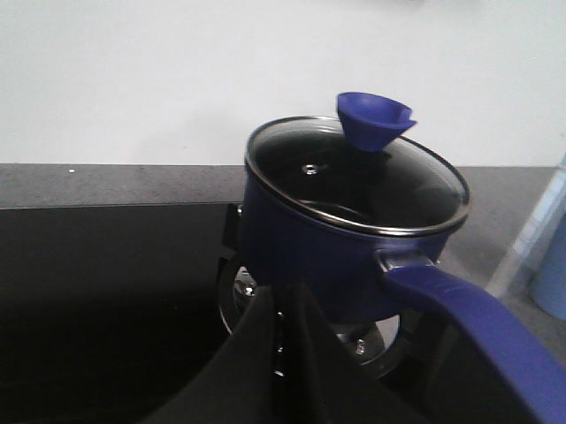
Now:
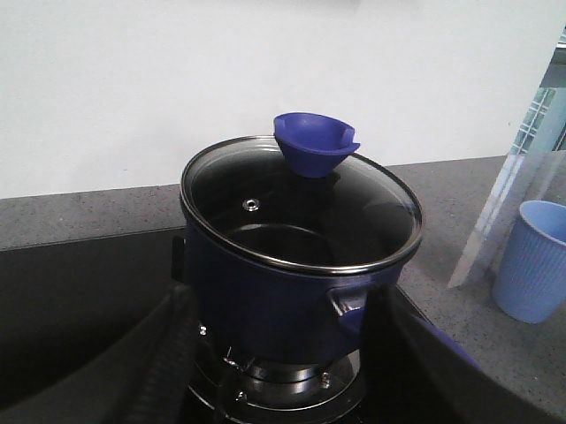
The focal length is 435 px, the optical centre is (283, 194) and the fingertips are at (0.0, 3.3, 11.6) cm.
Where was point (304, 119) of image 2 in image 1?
[364, 98]
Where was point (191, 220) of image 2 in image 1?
[255, 179]
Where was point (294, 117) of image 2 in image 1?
[355, 95]
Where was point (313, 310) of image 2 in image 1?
[359, 267]
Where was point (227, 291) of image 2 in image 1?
[280, 245]
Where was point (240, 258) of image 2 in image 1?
[296, 213]
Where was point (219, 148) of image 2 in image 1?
[282, 123]
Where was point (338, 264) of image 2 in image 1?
[386, 226]
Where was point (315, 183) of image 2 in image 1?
[369, 157]
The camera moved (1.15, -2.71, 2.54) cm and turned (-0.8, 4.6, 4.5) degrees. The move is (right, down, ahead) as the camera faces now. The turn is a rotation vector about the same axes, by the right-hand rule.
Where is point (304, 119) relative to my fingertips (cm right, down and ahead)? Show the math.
Same point in image 1: (364, 98)
Lens distortion: small
With the camera's turn undone = (364, 98) rotated by (0.8, -4.6, -4.5) degrees = (321, 88)
Shift in y = 88 - 119 = -31 px
Pixels from centre = 88 - 194 = -106 px
Depth = (focal length · move down - pixels from centre · move ahead) / shift = (435 · (-2.71) - (-106) · 2.54) / (-31) = (-1178.85 - (-269.24)) / (-31) = -909.61 / (-31) = 29.3 cm
Right of the camera = (x - centre x) · depth / focal length = (304 - 283) · 29.3 / 435 = 1.4 cm
Down from the camera = (y - centre y) · depth / focal length = (119 - 194) · 29.3 / 435 = -5.1 cm
Offset = (right, down, depth) - fingertips = (1.4, -5.1, 29.3) - (0.0, 3.3, 11.6) = (1.4, -8.4, 17.7) cm
Between the fingers? no
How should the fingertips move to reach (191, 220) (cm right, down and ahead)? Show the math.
Same point in image 1: (255, 179)
Lens distortion: small
With the camera's turn undone = (255, 179) rotated by (0.8, -4.6, -4.5) degrees = (218, 176)
Shift in y = 176 - 220 = -44 px
Pixels from centre = 176 - 194 = -18 px
Depth = (focal length · move down - pixels from centre · move ahead) / shift = (435 · (-2.71) - (-18) · 2.54) / (-44) = (-1178.85 - (-45.72)) / (-44) = -1133.13 / (-44) = 25.8 cm
Right of the camera = (x - centre x) · depth / focal length = (191 - 283) · 25.8 / 435 = -5.5 cm
Down from the camera = (y - centre y) · depth / focal length = (220 - 194) · 25.8 / 435 = 1.5 cm
Offset = (right, down, depth) - fingertips = (-5.5, 1.5, 25.8) - (0.0, 3.3, 11.6) = (-5.5, -1.8, 14.2) cm
Between the fingers? no
